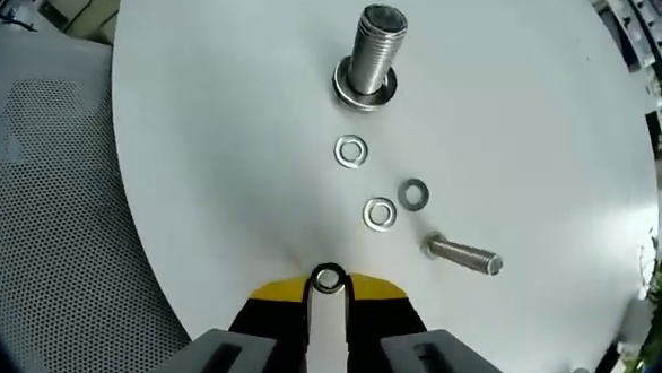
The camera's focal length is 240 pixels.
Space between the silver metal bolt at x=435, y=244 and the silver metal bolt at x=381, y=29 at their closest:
86 millimeters
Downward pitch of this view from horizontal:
85°
